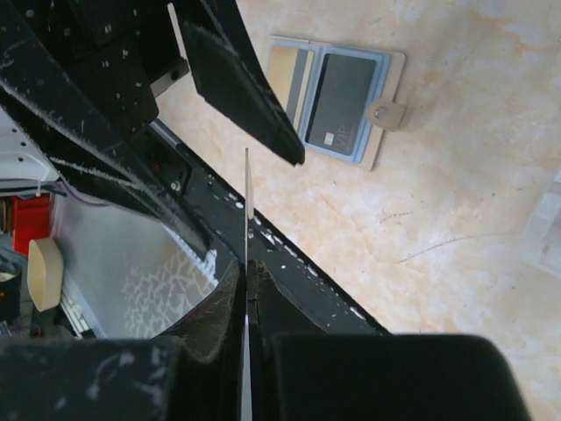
**Question:** How far away does the surface at column 151, row 84 sit from the point where this was shot?
**Answer:** around 19.0 centimetres

**Question:** The surface at column 266, row 186 vs the surface at column 528, row 142, which is nearer the lens?
**Answer:** the surface at column 528, row 142

**Question:** Camera distance of the surface at column 120, row 278?
**Answer:** around 68.7 centimetres

**Question:** The surface at column 521, row 335 nearer to the lens than the surface at column 413, row 262? Answer yes or no.
**Answer:** yes

